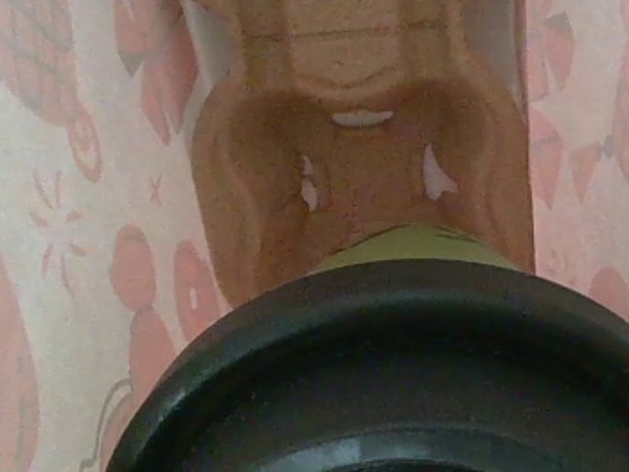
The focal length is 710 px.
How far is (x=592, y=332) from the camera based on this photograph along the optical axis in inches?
2.98

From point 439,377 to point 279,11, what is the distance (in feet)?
0.56

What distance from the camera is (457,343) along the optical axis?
7.7 cm

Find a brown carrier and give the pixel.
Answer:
[362, 90]

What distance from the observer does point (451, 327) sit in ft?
0.25

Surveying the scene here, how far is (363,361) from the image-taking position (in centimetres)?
7.6

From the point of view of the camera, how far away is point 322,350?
79 mm

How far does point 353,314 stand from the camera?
7.8 cm

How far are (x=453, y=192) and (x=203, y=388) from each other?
189 millimetres

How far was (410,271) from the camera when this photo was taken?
81 mm

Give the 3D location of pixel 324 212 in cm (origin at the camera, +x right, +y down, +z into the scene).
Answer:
(0.4, -0.8, 26.7)

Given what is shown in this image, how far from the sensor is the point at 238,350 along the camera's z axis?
0.08m

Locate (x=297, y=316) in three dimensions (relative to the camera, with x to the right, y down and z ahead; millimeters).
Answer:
(-2, 9, 79)

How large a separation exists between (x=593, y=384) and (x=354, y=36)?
16.5 centimetres

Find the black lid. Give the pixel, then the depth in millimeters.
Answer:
(434, 467), 69 millimeters
